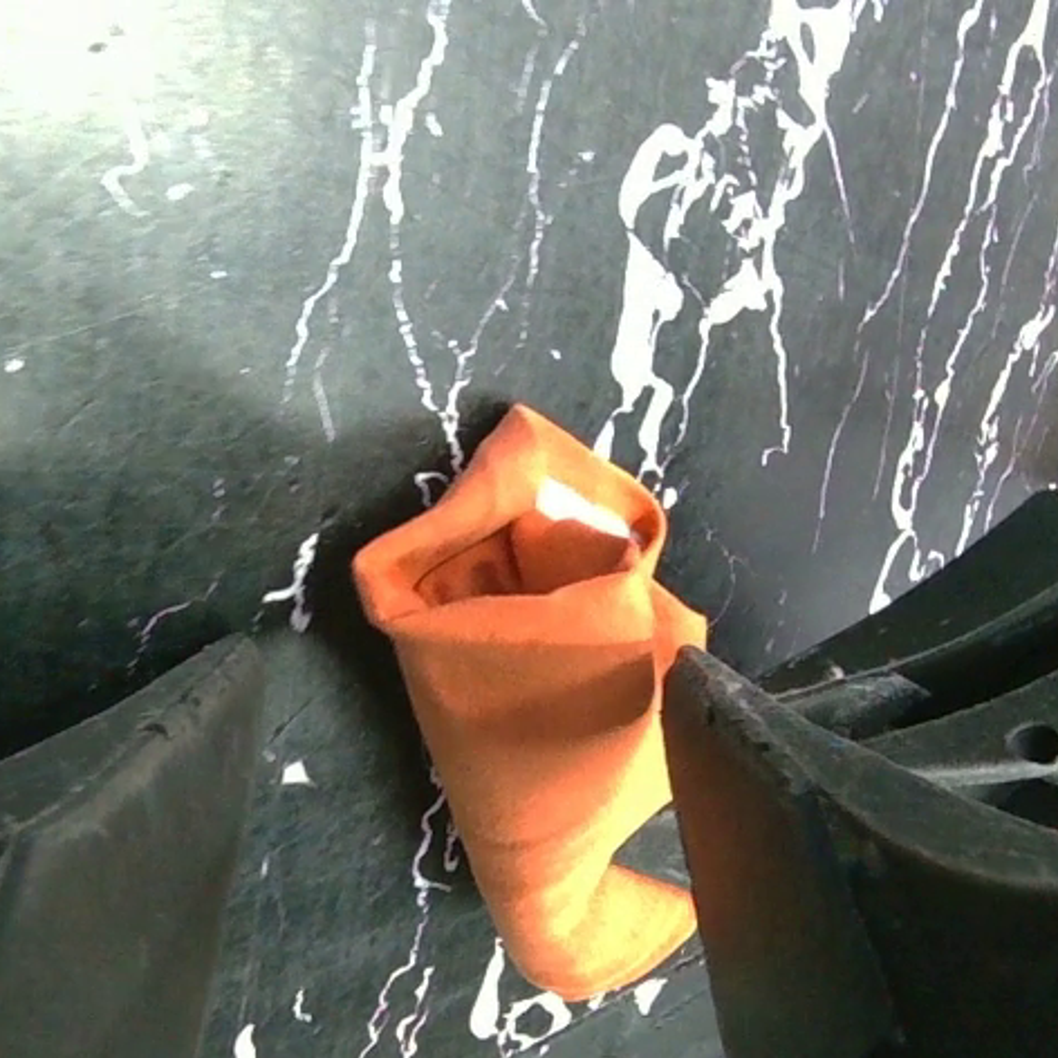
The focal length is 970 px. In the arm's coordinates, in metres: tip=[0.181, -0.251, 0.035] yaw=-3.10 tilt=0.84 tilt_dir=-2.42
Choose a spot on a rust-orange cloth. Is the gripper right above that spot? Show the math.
Rust-orange cloth: at (521, 606)
Where the gripper would land: (457, 662)
Error right in the picture: about 0.006 m
Error up in the picture: about 0.010 m
Picture right, in the arm's axes = (cos(yaw), sin(yaw)) = (cos(-3.10), sin(-3.10)) = (-0.999, -0.042)
Picture up, in the arm's axes = (-sin(yaw), cos(yaw)) = (0.042, -0.999)
Move = error right * picture right + error up * picture up = 0.006 * (-0.999, -0.042) + 0.010 * (0.042, -0.999) = (-0.006, -0.010) m
Goal = tip + move = (0.181, -0.251) + (-0.006, -0.010) = (0.175, -0.261) m
Length of the move = sqrt((-0.006)^2 + (-0.010)^2) = 0.012 m
Lined up (within 0.02 m)? 0.012 < 0.02, so yes
